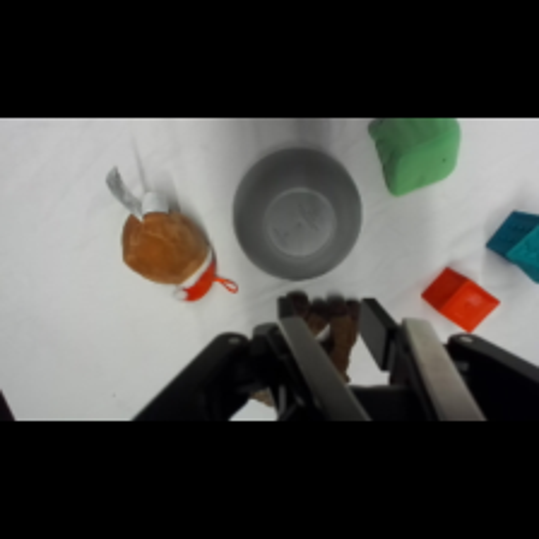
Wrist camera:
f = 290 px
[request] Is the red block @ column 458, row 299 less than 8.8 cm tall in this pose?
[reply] Yes
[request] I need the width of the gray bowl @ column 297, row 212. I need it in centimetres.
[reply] 15.5 cm
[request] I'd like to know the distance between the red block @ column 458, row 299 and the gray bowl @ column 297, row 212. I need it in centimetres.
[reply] 24.3 cm
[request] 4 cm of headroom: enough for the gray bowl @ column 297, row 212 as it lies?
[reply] No
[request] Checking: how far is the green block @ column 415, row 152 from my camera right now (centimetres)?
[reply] 33.9 cm
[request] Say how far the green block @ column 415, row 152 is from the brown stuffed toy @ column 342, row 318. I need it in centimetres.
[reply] 22.8 cm
